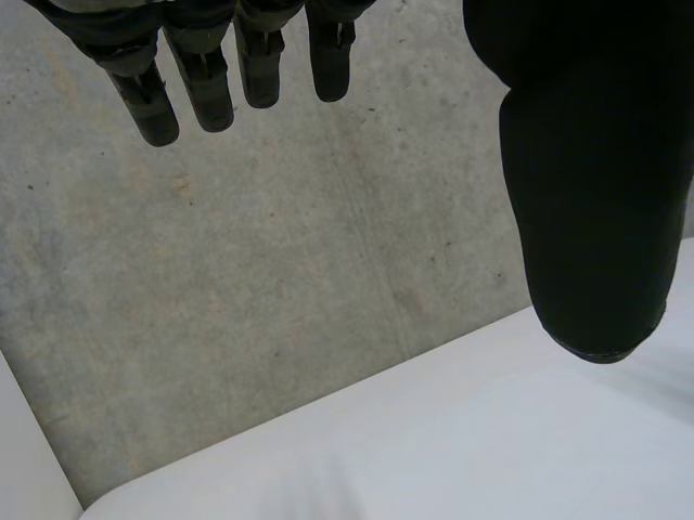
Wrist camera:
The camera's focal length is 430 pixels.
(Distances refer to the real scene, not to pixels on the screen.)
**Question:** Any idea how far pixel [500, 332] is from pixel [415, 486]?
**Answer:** approximately 36.6 centimeters

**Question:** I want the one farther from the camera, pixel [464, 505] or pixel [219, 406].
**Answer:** pixel [219, 406]

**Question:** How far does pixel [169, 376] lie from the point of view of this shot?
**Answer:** approximately 67.3 centimeters

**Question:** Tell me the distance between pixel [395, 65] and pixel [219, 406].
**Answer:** approximately 63.1 centimeters

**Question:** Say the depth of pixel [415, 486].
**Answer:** approximately 44.8 centimeters

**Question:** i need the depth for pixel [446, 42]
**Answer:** approximately 71.2 centimeters

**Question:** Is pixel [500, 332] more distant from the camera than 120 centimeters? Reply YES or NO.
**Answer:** NO

